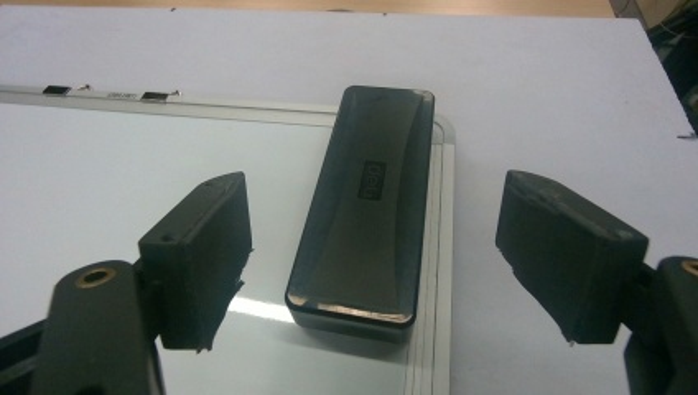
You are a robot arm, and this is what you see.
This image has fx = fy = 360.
(1) How far off is the black eraser at (367, 204) from whoever took this picture in centimeters? Round it. Number only.
Solution: 16
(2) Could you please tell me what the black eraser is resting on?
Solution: The corner of a whiteboard
(3) Could you estimate how far the spot at (435, 28) is from the camera in centimeters? Round it. Number only.
Solution: 29
(4) Checking: how far is the spot at (468, 50) from my camera right now in centimeters? Round it. Number only.
Solution: 27
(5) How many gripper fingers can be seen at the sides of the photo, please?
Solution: There are two gripper fingers.
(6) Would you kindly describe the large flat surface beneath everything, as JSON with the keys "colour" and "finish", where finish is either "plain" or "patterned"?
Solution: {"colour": "white", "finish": "plain"}
